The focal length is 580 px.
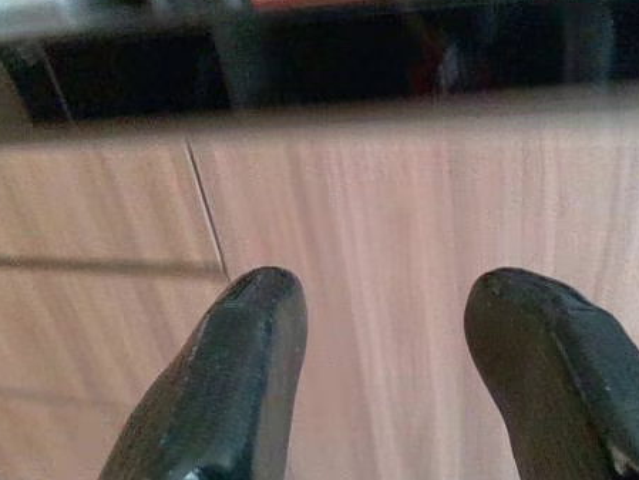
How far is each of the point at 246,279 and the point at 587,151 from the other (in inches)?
16.76

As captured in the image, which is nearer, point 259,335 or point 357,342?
point 259,335

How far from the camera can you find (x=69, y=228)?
695mm

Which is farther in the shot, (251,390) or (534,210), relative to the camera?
(534,210)

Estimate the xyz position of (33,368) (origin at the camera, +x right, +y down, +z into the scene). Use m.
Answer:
(-0.418, 0.189, 0.870)

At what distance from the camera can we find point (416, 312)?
590 millimetres

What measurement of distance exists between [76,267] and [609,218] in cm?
60.0

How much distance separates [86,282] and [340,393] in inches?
13.52

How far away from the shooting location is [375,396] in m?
0.677

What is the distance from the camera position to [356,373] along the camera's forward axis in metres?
0.667

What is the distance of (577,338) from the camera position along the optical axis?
69mm

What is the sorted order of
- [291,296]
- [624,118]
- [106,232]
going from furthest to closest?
[106,232], [624,118], [291,296]

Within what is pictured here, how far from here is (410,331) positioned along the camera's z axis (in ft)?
1.990

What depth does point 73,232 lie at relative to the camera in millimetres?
696

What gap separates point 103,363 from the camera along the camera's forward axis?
2.665ft

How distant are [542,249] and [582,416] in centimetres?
47.4

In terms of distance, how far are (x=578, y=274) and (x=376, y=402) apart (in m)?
0.292

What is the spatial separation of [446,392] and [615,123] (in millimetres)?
343

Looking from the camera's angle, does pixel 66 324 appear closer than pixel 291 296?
No

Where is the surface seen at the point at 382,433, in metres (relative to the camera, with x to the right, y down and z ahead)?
(0.078, 0.240, 0.709)

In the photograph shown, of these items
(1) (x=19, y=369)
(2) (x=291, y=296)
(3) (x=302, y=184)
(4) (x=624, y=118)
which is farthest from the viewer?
(1) (x=19, y=369)

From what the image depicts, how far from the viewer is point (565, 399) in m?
0.064

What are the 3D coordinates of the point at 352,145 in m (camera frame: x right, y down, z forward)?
(0.030, -0.083, 0.518)
